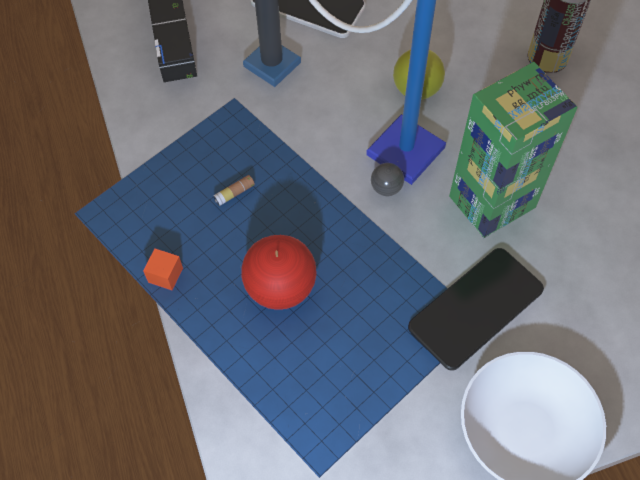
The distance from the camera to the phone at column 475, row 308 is 94.1cm.
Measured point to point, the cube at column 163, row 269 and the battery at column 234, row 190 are 13.5cm apart.
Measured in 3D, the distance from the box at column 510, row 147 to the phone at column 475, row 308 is 19.8cm.
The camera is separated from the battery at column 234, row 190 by 101.2cm.
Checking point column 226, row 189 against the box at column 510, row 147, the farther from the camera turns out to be point column 226, row 189.
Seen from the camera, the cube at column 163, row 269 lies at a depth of 94.4cm.
